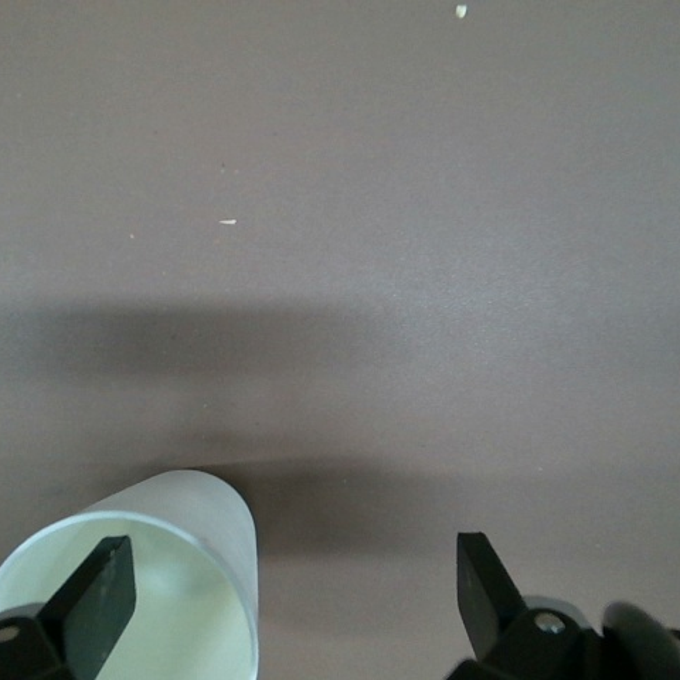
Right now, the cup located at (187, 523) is 33 millimeters from the gripper tips.
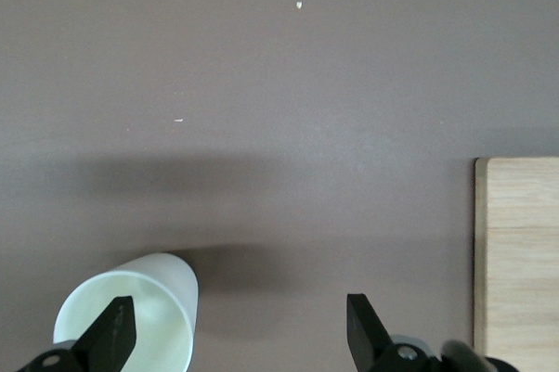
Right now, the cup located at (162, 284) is 55 millimeters from the gripper tips.
